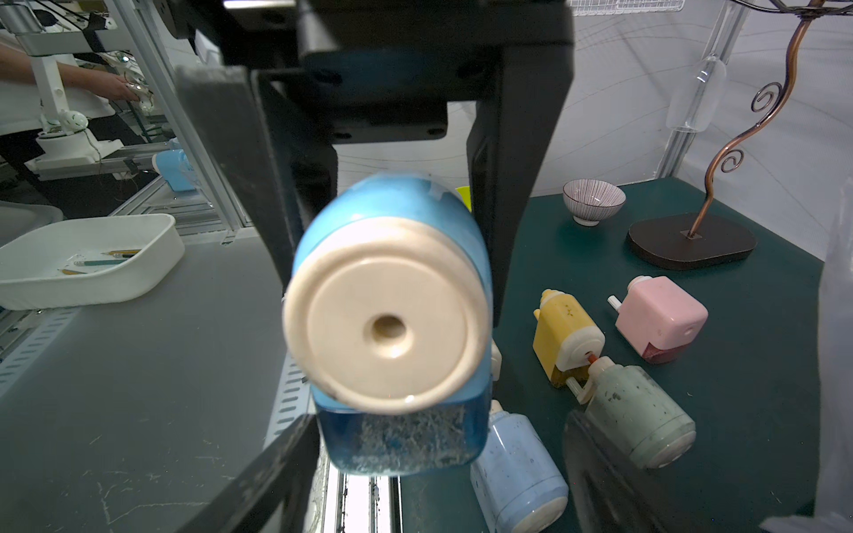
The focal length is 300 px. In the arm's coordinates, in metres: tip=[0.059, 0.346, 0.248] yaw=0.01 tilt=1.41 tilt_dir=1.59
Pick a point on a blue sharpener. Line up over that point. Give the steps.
Blue sharpener: at (415, 276)
Where the gripper would land: (439, 430)
Offset right in the picture ≈ -0.003 m
Offset up in the picture ≈ -0.001 m
Picture right, in the arm's axes = (cos(yaw), sin(yaw)) = (cos(0.01), sin(0.01)) = (1.000, 0.010)
Picture up, in the arm's axes = (-sin(yaw), cos(yaw)) = (-0.010, 1.000)
Move = offset right × picture right + offset up × picture up = -0.003 × (1.000, 0.010) + (-0.001) × (-0.010, 1.000) = (-0.003, -0.001) m
New position = tip + move = (0.059, 0.346) + (-0.003, -0.001) = (0.056, 0.345) m
Length of the move = √((-0.003)² + (-0.001)²) = 0.003 m
Lined up before the move (within 0.02 m)? 0.003 < 0.02, so yes
